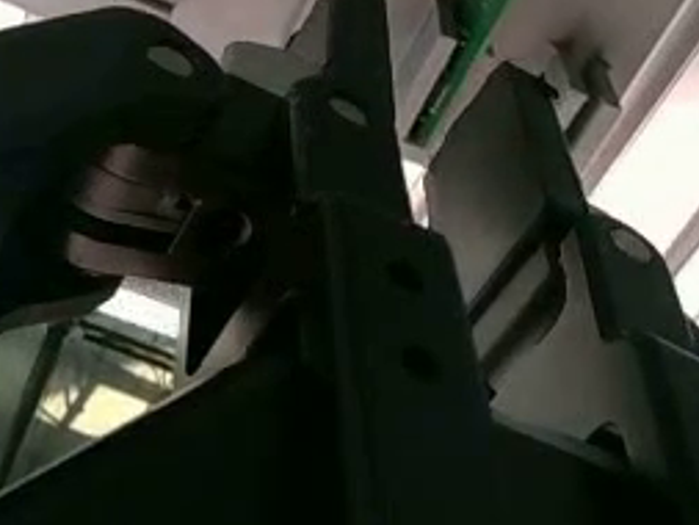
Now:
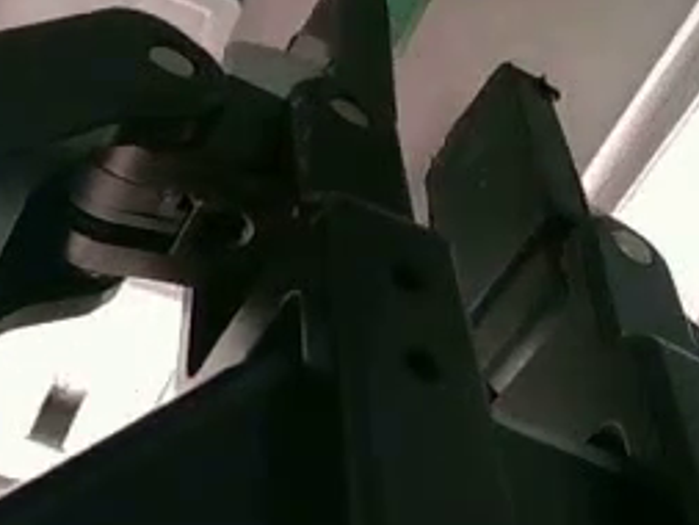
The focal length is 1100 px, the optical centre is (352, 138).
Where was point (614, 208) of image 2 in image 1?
[679, 68]
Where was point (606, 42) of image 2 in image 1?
out of view
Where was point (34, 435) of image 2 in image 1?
hidden
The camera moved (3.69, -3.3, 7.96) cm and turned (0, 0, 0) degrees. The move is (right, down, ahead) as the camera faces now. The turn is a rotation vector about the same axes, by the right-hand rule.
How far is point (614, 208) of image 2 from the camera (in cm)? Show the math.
In image 1: (679, 68)
Lens distortion: small
With the camera's turn undone = (679, 68) rotated by (0, 0, 0) degrees = (679, 68)
Disparity in y = 68 − 208 = -140 px
Pixels from centre = 68 − 138 = -70 px
Depth = (focal length × move down − pixels from centre × move ahead) / disparity = (1100 × (-3.3) − (-70) × 7.96) / (-140) = (-3630 − (-557.2)) / (-140) = -3072.8 / (-140) = 21.9 cm
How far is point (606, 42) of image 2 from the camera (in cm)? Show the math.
In image 1: out of view, so can't triangulate
Depth ≈ 19.5 cm
